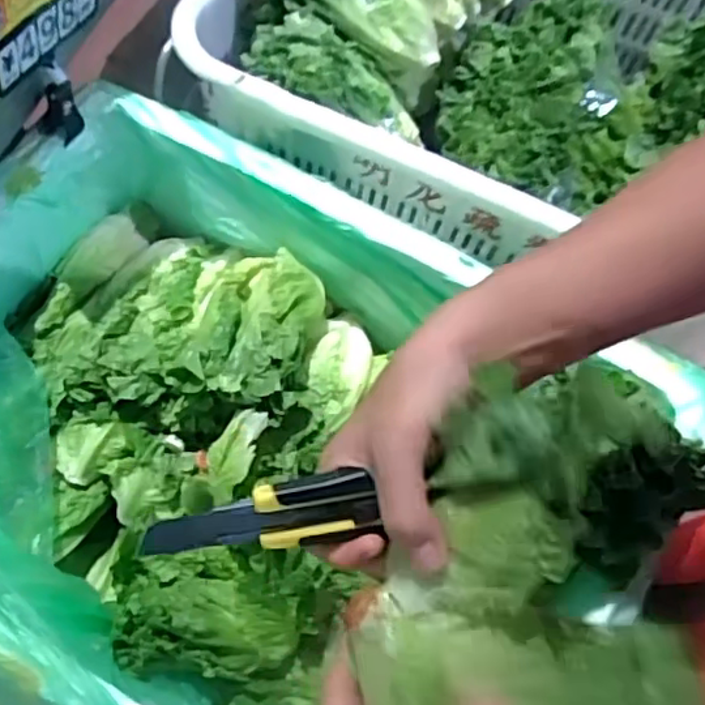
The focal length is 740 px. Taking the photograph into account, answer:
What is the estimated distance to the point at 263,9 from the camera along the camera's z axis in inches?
29.31

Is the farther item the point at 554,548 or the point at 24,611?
the point at 24,611

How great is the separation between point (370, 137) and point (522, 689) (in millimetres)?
467

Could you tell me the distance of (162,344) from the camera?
65.4 cm

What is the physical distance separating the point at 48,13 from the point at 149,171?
17.5 cm

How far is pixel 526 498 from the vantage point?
0.295 metres

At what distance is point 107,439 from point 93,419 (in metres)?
0.022

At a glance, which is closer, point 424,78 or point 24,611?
point 24,611

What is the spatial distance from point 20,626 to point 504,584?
323 millimetres

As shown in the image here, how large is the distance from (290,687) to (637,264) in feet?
1.435

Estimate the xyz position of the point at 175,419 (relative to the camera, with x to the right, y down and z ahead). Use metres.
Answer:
(-0.162, 0.061, 0.653)

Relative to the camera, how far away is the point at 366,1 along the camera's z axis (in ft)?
2.306

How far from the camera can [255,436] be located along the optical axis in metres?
0.604

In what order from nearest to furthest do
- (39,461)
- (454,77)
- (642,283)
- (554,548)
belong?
(554,548) → (642,283) → (39,461) → (454,77)

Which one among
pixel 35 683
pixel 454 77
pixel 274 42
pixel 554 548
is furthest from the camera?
pixel 454 77

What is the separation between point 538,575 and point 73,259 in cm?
54.2

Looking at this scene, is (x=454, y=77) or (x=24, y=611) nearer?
(x=24, y=611)

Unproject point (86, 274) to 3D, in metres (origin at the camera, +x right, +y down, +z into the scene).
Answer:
(-0.255, -0.074, 0.686)

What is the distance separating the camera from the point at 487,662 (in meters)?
0.304

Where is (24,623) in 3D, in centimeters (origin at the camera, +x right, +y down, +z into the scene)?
(-21.5, 17.8, 44.3)

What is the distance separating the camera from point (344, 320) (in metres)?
0.707

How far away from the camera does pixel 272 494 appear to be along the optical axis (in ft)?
1.050

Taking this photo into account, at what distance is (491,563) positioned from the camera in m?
0.301
